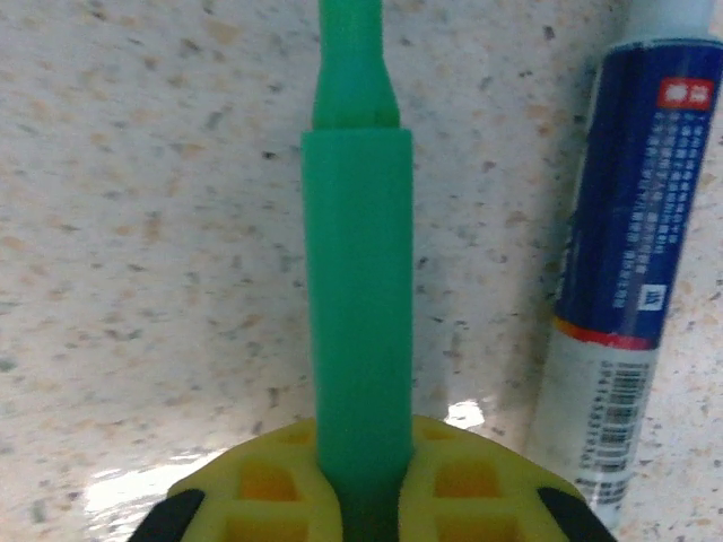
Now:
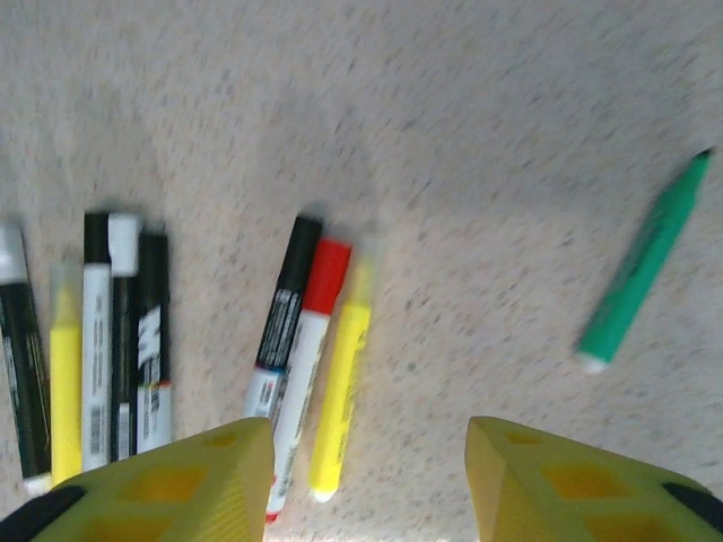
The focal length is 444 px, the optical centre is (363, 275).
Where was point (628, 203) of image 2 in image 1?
[492, 180]
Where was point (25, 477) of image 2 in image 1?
out of view
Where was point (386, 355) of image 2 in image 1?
out of view
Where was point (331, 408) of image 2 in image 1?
out of view
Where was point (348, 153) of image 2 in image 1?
out of view
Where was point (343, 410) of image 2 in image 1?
out of view
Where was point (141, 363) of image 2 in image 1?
out of view
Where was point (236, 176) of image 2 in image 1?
out of view
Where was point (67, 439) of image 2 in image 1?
out of view
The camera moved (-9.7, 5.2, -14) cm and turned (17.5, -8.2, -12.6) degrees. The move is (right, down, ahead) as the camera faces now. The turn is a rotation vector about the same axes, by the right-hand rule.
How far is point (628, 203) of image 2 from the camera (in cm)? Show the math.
Match in image 1: (492, 180)
Lens distortion: small
Corrected for the turn = (492, 180) rotated by (-17.5, 8.2, 12.6) degrees = (566, 354)
Shift in y = 354 - 203 = 151 px
Pixels from centre = 354 - 275 = 79 px
Depth = (focal length × move down - pixels from centre × move ahead) / shift = (444 × 5.2 - 79 × (-14)) / 151 = (2308.8 - (-1106)) / 151 = 3414.8 / 151 = 22.6 cm
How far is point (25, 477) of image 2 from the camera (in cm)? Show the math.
Match in image 1: out of view, so can't triangulate
Depth ≈ 23.0 cm
